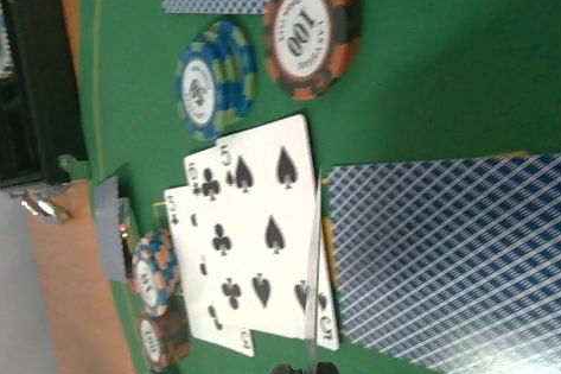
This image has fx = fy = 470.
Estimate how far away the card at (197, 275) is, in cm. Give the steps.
Actual size ~ 8.9 cm
Opposite edges: (165, 195), (226, 346)
Apparent size = sqrt((226 - 165)**2 + (346 - 195)**2) = 163 px
Depth = focal length * actual size / apparent size = 470 * 8.9 / 163 = 25.7 cm
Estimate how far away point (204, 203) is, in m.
0.22
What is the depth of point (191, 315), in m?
0.26
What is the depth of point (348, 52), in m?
0.13
